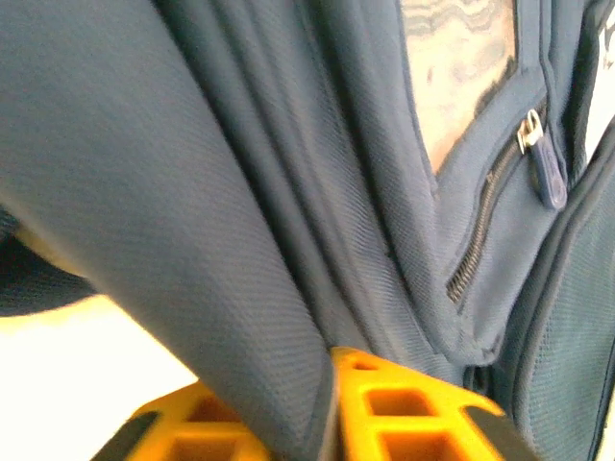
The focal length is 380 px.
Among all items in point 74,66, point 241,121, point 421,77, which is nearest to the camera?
point 74,66

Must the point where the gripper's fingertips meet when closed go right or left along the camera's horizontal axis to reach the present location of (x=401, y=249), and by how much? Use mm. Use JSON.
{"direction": "right", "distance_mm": 34}

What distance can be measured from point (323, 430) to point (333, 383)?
1.1 centimetres

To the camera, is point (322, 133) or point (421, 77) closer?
point (322, 133)

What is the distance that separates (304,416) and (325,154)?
74mm

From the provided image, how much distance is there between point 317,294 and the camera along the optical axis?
4.28 inches

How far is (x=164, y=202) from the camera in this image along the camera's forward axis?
58 millimetres

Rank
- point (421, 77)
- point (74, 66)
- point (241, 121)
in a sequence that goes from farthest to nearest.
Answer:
1. point (421, 77)
2. point (241, 121)
3. point (74, 66)

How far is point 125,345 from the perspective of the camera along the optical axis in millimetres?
115

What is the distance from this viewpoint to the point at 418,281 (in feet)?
0.450

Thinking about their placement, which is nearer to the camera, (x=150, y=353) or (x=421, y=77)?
(x=150, y=353)

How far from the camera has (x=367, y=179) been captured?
0.126 m

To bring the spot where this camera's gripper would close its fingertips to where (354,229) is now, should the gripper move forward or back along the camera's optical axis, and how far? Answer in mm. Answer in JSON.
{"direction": "forward", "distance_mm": 26}

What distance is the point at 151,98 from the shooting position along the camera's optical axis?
0.060 meters

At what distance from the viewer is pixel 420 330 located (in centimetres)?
14.5

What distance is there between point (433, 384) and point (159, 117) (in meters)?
0.068

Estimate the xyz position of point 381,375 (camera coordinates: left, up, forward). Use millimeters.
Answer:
(-16, -29, 75)

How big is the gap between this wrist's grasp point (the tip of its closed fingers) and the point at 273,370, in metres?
0.033

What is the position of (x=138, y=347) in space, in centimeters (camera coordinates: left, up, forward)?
(5.2, -3.8, 11.7)

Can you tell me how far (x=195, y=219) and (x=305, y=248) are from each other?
50mm

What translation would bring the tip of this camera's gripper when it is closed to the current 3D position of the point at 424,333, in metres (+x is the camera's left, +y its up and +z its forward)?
(-0.046, -0.007, 0.052)

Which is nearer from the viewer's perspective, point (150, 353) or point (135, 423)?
point (135, 423)

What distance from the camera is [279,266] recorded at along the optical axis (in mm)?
75

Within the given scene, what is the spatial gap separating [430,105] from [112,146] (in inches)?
6.17

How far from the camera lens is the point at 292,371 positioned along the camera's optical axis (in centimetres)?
6.6

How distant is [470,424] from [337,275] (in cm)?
6.2

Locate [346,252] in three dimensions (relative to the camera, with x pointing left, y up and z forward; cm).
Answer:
(-1.3, -0.7, 11.7)
